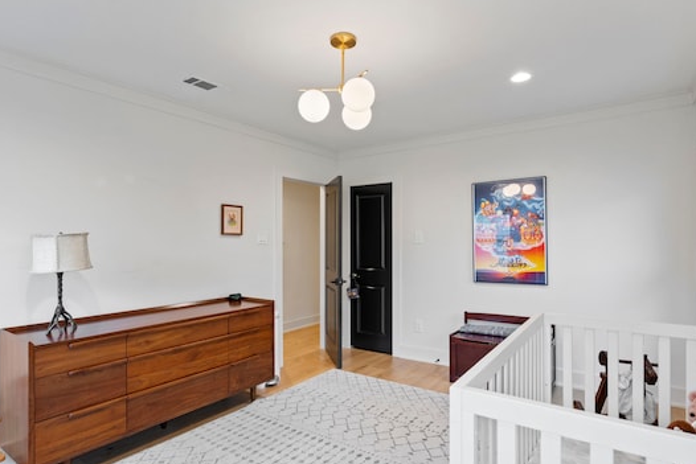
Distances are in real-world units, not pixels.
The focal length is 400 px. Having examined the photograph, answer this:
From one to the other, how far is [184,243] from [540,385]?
2.72m

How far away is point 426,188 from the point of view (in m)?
4.35

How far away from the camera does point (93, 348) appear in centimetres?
224

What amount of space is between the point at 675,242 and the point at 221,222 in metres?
3.69

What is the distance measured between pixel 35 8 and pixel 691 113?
425 cm

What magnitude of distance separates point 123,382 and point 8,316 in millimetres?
758

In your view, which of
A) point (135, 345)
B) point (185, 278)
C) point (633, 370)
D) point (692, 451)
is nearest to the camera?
point (692, 451)

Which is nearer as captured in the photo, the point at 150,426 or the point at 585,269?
the point at 150,426

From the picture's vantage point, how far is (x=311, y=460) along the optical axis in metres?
2.34

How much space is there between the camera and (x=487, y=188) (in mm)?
3942

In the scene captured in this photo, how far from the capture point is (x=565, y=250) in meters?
3.58

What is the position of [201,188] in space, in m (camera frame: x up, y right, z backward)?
(0.37, -1.25, -3.42)

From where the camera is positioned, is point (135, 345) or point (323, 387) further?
point (323, 387)

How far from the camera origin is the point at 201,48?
7.61 ft

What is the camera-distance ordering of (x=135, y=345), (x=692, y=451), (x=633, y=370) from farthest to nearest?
(x=135, y=345), (x=633, y=370), (x=692, y=451)

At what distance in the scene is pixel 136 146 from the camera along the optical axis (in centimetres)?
298

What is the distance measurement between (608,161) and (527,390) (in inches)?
95.6

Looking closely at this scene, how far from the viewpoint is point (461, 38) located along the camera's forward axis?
2228mm

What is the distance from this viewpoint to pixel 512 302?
3.82 metres

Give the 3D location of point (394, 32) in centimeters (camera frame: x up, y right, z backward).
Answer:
(105, 25, -214)

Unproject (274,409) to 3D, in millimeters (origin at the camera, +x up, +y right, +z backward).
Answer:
(-1356, -561, -3059)

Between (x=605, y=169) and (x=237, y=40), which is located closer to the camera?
(x=237, y=40)

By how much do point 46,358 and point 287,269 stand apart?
3822mm
